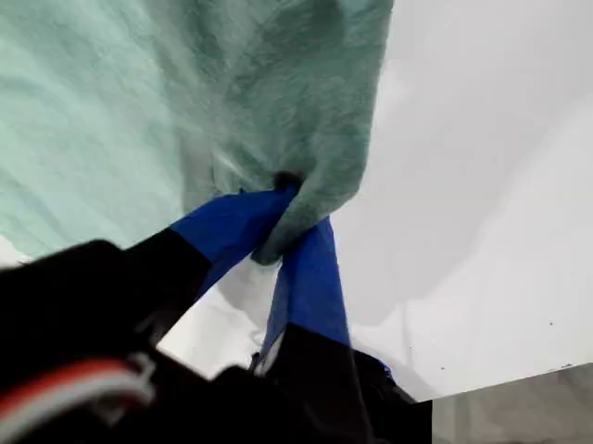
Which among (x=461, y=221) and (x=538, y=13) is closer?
(x=538, y=13)

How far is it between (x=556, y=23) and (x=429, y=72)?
0.144 feet

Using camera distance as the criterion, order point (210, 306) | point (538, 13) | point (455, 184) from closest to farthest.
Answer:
point (538, 13), point (455, 184), point (210, 306)

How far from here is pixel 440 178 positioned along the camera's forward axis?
0.211 m

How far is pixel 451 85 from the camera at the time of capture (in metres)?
0.178

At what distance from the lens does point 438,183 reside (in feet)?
0.701

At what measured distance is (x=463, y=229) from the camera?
226 millimetres

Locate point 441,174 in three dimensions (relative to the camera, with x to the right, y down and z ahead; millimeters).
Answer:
(68, -22, 210)

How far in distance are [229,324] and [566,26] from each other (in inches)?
11.60

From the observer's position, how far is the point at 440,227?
0.229 meters

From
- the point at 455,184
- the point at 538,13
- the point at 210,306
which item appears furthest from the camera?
the point at 210,306

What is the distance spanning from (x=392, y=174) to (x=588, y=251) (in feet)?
0.319

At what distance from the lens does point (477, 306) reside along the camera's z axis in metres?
0.258

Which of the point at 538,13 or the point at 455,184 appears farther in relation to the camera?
the point at 455,184

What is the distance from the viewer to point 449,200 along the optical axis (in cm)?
21.8

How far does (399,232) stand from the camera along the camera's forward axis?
236 millimetres

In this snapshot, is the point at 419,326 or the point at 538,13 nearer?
the point at 538,13

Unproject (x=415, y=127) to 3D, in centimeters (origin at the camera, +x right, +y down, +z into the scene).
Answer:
(5.2, -4.1, 19.6)

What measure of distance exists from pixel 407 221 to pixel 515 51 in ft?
0.305

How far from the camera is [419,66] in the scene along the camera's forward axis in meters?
0.179

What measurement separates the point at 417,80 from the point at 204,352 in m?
0.309

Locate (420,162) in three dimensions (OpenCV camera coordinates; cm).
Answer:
(5.8, -2.8, 20.8)

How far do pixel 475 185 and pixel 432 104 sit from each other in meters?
0.044
